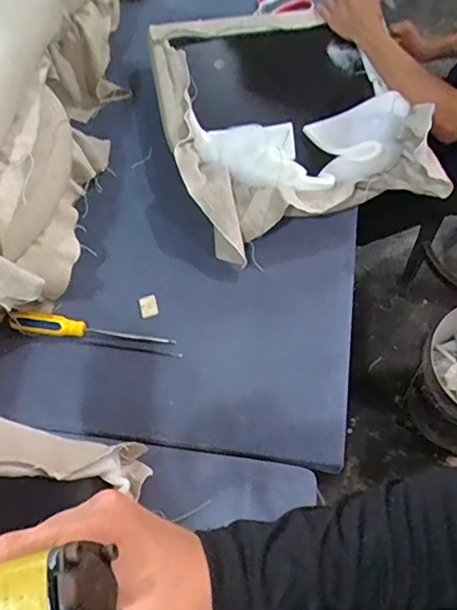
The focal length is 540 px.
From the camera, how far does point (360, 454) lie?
1.510m

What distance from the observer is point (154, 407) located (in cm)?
79.9

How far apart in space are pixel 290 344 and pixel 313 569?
0.519 meters

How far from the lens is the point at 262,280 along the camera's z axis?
0.887 metres

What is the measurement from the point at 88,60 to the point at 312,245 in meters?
0.566

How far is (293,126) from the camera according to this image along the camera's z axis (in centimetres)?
93.7

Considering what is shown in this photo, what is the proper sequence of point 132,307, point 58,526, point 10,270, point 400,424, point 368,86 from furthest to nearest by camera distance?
point 400,424 > point 368,86 > point 132,307 > point 10,270 > point 58,526

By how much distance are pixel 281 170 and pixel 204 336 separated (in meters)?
0.285

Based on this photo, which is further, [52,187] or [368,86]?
[368,86]

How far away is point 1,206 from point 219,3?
931 millimetres

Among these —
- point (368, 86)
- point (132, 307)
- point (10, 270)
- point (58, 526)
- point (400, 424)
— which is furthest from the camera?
point (400, 424)

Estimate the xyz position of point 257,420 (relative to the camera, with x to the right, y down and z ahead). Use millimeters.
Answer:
(42, 167, 786)

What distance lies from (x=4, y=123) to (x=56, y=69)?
454 millimetres

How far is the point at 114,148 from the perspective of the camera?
1037 millimetres

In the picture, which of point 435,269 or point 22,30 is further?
point 435,269

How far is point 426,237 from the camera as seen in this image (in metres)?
1.547

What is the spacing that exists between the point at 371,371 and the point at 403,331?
0.179 metres

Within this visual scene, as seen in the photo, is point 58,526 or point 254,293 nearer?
point 58,526

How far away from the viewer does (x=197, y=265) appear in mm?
902

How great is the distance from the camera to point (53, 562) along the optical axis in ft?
0.811

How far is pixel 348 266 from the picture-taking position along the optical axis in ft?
3.003

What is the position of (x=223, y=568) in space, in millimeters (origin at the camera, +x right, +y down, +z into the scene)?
(-3, 159, 327)

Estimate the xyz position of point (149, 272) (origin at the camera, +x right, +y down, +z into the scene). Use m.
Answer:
(-0.129, -0.053, 0.895)
